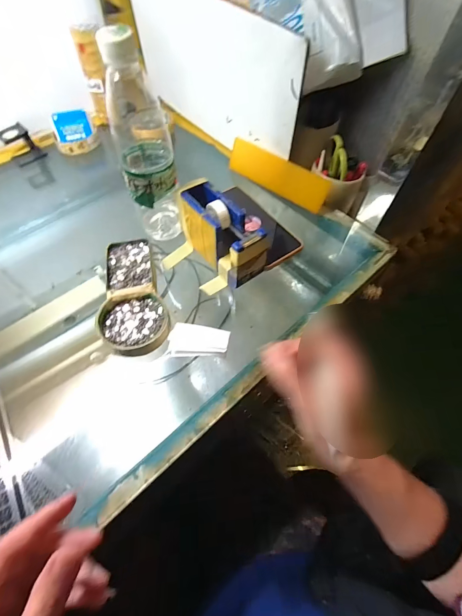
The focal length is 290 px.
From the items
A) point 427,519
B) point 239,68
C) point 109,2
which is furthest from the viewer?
point 109,2

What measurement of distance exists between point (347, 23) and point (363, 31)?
23mm

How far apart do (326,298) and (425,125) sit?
217 millimetres

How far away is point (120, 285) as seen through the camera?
0.380m

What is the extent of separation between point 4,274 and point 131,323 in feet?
2.386

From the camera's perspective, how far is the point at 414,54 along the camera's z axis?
0.358 meters

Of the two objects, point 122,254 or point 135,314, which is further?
point 122,254

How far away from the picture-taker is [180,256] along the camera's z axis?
1.365 feet

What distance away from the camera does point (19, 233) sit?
2.248 ft

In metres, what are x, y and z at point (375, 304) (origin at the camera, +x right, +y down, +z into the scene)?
(0.618, -0.015, 1.247)

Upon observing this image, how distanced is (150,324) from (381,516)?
0.994 feet

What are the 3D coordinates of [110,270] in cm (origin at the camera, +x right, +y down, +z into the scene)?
(-16.1, -5.0, 38.7)

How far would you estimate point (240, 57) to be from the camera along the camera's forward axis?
16.95 inches

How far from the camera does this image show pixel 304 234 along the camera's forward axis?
71.2 centimetres

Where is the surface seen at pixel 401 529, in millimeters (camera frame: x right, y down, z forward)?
(155, 201, 265)

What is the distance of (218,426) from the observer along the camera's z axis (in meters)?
0.609

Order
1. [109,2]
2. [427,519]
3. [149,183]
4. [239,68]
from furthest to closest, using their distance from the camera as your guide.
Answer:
[109,2] > [239,68] > [149,183] > [427,519]

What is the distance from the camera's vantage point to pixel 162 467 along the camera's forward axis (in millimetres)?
283

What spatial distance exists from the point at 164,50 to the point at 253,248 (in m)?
0.501

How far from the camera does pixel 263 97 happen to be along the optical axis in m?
0.431

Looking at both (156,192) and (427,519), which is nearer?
(427,519)

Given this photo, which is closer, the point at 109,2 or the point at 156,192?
the point at 156,192

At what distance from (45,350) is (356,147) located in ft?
1.993
